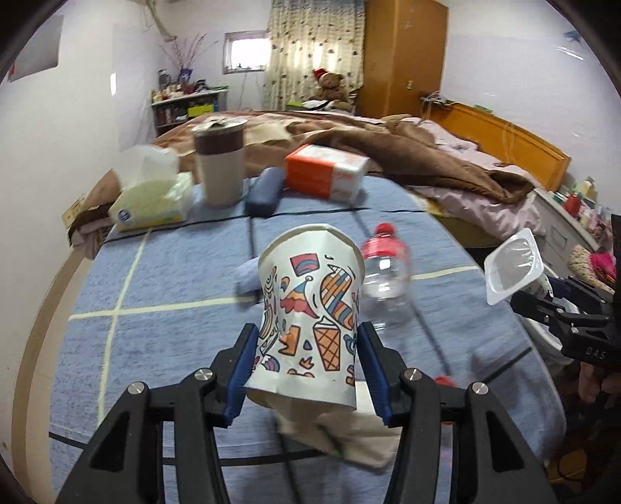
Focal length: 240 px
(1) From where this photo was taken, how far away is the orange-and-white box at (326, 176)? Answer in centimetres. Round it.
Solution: About 37 centimetres.
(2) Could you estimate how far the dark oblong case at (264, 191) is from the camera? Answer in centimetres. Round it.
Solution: 36 centimetres.
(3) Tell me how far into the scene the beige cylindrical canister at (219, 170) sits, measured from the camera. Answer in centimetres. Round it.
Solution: Somewhere near 32 centimetres.
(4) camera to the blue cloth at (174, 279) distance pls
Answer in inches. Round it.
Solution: 10 inches, roughly.
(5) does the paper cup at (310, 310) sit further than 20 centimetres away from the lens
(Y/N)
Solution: N.
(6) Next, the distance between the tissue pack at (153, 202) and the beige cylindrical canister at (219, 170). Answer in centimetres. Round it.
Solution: I'd say 11 centimetres.
